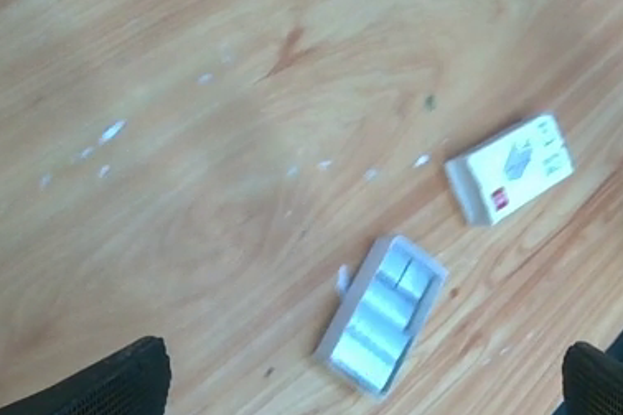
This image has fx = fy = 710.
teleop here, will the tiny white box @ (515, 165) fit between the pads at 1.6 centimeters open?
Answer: no
